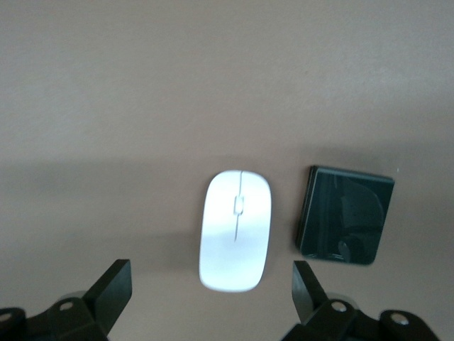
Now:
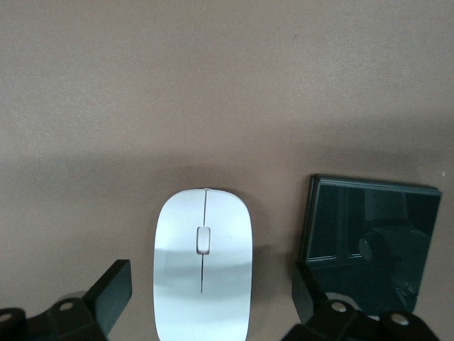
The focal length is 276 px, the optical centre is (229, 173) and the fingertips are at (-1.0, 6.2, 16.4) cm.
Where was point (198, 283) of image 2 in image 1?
[233, 235]
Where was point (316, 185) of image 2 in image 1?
[315, 172]
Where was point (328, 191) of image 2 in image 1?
[322, 177]
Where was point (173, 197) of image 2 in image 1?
[218, 175]
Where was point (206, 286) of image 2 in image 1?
[238, 237]
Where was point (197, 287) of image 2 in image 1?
[232, 238]
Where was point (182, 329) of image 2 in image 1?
[219, 271]
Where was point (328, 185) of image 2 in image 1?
[323, 173]
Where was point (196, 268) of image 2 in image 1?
[232, 225]
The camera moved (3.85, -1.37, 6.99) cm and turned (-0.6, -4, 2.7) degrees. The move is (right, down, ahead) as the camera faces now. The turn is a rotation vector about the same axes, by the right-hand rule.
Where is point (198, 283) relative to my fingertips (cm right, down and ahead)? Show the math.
In image 1: (233, 235)
Lens distortion: small
With the camera's turn undone = (233, 235) rotated by (0.6, 4, -2.7) degrees = (255, 231)
Disparity in x = 255 − 198 = 57 px
Pixels from centre = 255 − 229 = 26 px
Depth = (focal length × move right − pixels from centre × move ahead) / disparity = (276 × 3.85 − 26 × 6.99) / 57 = (1062.6 − 181.74) / 57 = 880.86 / 57 = 15.5 cm
Right of the camera = (x − centre x) × depth / focal length = (198 − 229) × 15.5 / 276 = -1.7 cm
Down from the camera = (y − centre y) × depth / focal length = (283 − 173) × 15.5 / 276 = 6.2 cm
From the fingertips = (right, down, depth) − fingertips = (-1.7, 6.2, 15.5) − (-1.0, 6.2, 16.4) = (-0.7, 0.0, -0.9) cm
Between the fingers? yes
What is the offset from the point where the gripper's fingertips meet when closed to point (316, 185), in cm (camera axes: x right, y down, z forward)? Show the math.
In image 1: (315, 172)
Lens distortion: small
With the camera's turn undone = (315, 172) rotated by (0.6, 4, -2.7) degrees = (336, 164)
Disparity in y = 164 − 185 = -21 px
Pixels from centre = 164 − 173 = -9 px
Depth = (focal length × move down − pixels from centre × move ahead) / disparity = (276 × (-1.37) − (-9) × 6.99) / (-21) = (-378.12 − (-62.91)) / (-21) = -315.21 / (-21) = 15.0 cm
Right of the camera = (x − centre x) × depth / focal length = (316 − 229) × 15.0 / 276 = 4.7 cm
Down from the camera = (y − centre y) × depth / focal length = (185 − 173) × 15.0 / 276 = 0.7 cm
From the fingertips = (right, down, depth) − fingertips = (4.7, 0.7, 15.0) − (-1.0, 6.2, 16.4) = (5.7, -5.5, -1.4) cm
Between the fingers? no
